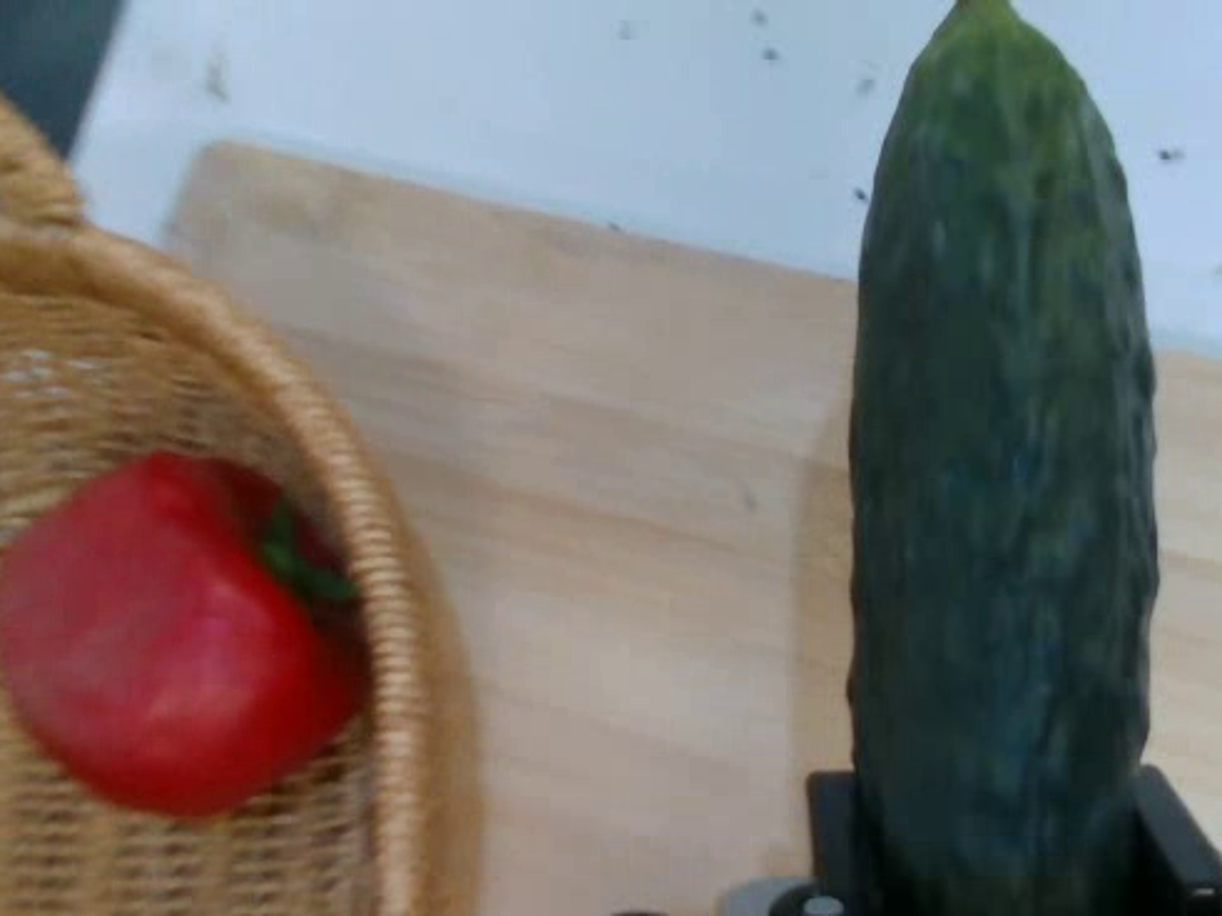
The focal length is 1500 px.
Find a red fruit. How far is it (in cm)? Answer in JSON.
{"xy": [163, 635], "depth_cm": 29.6}
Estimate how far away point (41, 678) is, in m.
0.30
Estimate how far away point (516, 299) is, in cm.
38.2
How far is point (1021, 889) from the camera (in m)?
0.15
